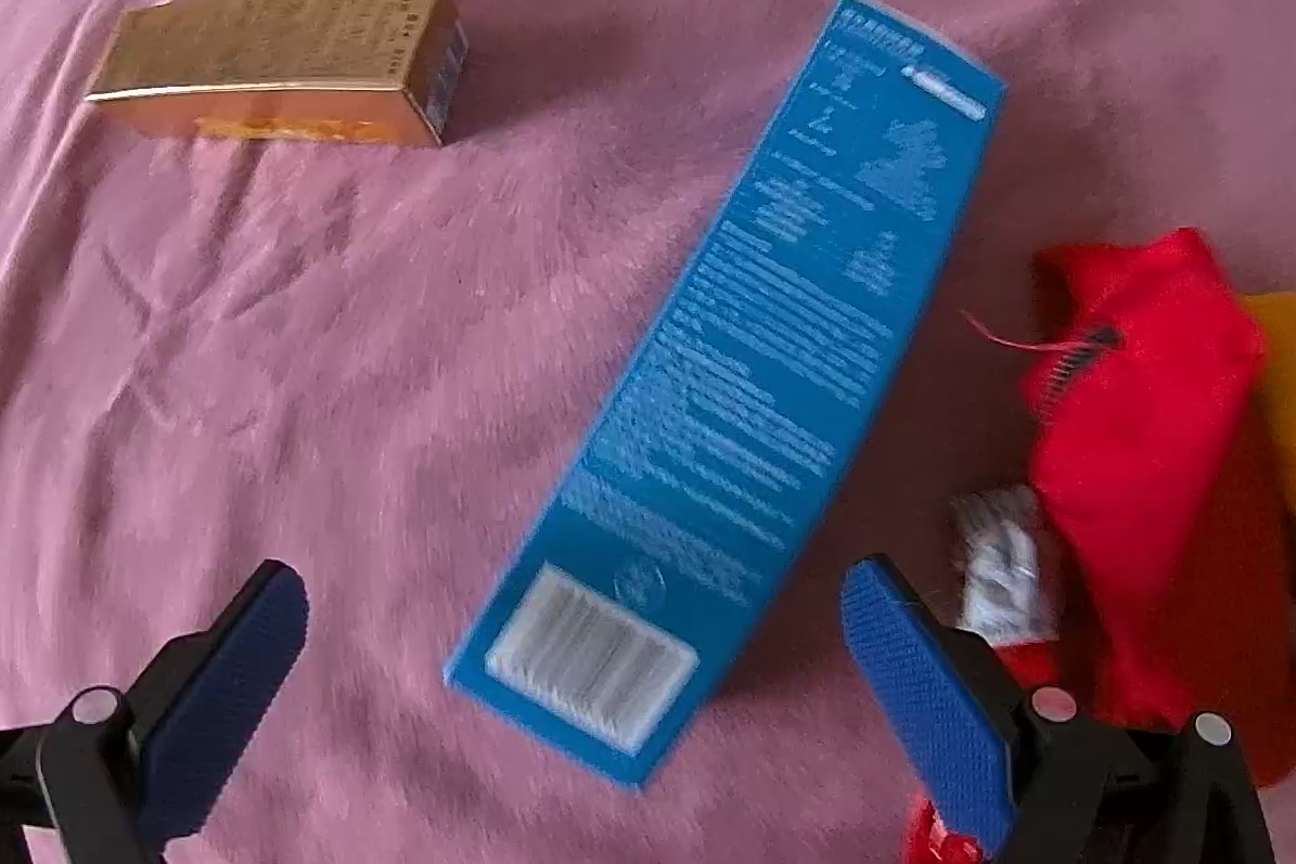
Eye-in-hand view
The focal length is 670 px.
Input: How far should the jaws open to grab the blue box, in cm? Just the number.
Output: 4.4
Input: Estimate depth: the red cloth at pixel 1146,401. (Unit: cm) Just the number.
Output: 8.5
